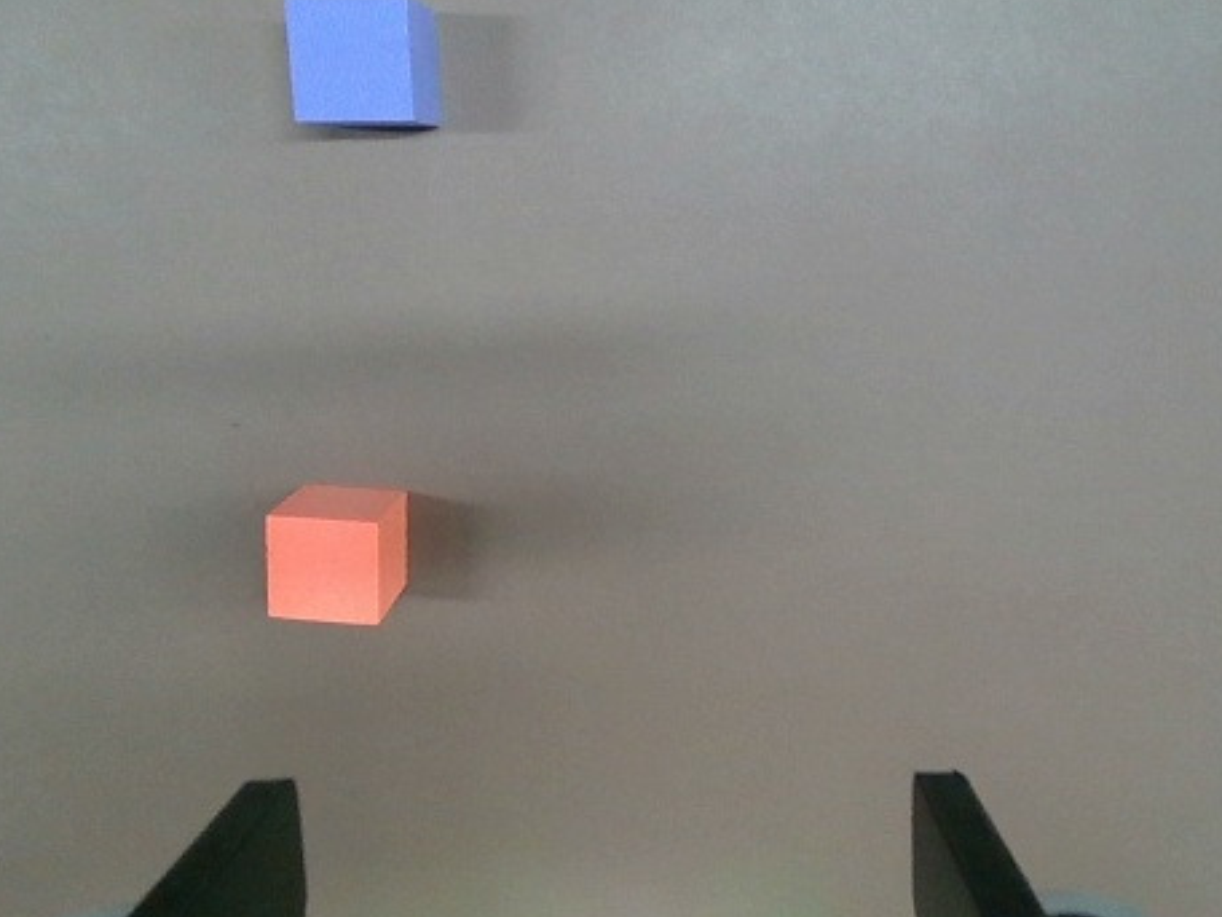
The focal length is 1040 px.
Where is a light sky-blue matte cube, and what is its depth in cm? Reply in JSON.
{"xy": [363, 49], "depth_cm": 50.3}
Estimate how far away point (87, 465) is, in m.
0.62
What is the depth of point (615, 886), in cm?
68.7
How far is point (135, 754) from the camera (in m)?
0.67
